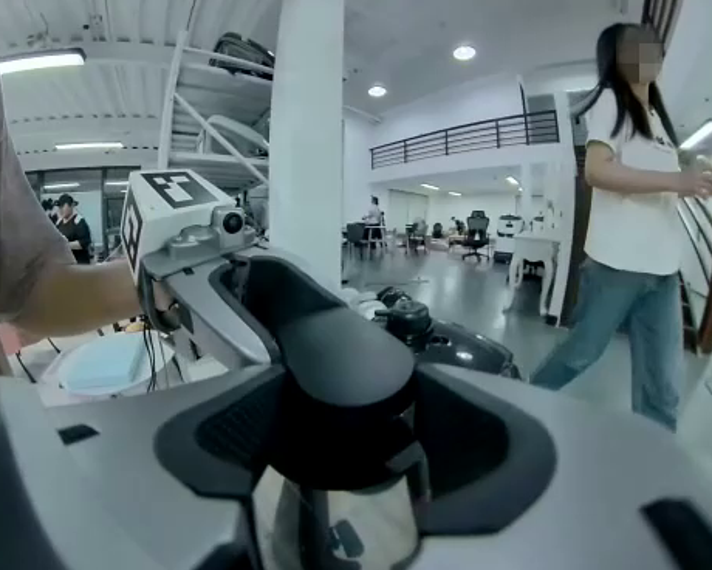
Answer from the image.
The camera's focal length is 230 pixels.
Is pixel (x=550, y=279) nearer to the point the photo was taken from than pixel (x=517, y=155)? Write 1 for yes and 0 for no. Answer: 1
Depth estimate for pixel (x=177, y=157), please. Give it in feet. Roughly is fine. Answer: 2 ft
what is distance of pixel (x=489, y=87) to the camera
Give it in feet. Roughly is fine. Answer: 14 ft
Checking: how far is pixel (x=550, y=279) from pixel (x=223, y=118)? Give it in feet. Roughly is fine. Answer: 9 ft
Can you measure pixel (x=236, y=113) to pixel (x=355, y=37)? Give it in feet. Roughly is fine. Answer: 17 ft
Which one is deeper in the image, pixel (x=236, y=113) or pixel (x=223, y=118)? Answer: pixel (x=236, y=113)
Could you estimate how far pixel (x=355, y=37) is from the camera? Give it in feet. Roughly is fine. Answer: 12 ft
